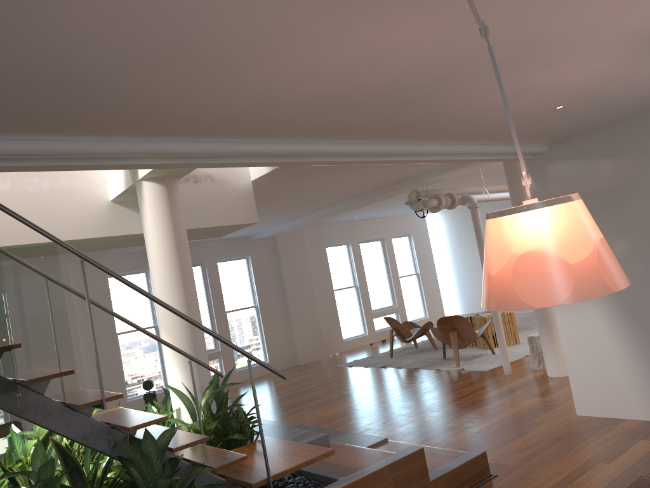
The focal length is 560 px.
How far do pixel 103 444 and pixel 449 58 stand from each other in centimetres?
249

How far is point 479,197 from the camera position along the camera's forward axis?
24.5 ft

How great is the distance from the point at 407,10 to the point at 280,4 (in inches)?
17.6

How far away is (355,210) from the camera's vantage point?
35.9 ft

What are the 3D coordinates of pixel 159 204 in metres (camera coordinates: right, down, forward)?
(-1.28, -0.30, 4.34)

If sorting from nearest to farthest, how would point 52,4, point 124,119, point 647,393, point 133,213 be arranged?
point 52,4, point 124,119, point 647,393, point 133,213

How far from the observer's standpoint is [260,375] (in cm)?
1087

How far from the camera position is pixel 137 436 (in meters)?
3.29

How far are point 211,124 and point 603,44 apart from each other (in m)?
1.81

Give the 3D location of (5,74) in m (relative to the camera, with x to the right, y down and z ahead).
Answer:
(-0.99, -0.53, 1.75)

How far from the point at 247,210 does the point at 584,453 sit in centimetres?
366

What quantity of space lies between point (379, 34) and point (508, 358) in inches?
229

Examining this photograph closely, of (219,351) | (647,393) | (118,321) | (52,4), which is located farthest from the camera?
(219,351)

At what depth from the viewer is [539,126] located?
4.06 metres

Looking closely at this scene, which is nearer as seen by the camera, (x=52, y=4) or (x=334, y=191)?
(x=52, y=4)

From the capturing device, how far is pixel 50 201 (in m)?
4.63

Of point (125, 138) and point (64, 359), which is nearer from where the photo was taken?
point (125, 138)

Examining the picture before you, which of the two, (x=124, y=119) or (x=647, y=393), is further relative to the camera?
(x=647, y=393)

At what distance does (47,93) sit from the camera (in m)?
1.94

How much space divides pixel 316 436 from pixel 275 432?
52cm

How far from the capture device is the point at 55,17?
1488 millimetres

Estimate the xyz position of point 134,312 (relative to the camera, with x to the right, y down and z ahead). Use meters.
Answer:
(-3.29, 1.19, 9.74)

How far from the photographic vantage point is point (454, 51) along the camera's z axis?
7.46 ft
